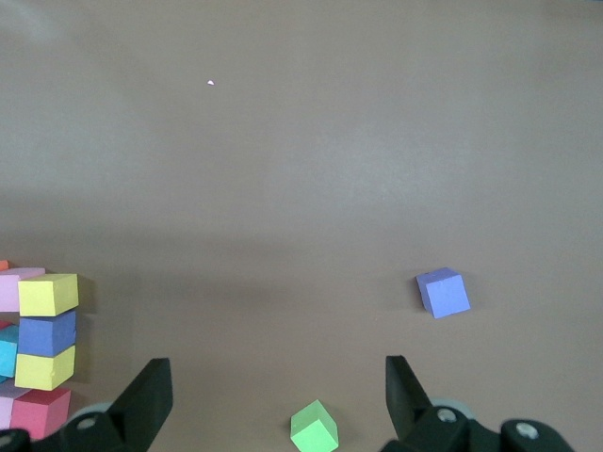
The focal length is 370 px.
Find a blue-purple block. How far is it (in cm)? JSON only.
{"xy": [445, 297], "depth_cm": 58.1}
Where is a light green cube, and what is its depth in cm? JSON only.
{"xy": [313, 424], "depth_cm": 61.0}
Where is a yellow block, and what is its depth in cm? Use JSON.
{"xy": [47, 296], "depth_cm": 59.4}
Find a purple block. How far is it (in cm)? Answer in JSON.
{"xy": [11, 277], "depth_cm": 59.8}
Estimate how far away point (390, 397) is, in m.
0.14
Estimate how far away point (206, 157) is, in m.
0.63
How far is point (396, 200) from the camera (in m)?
0.63
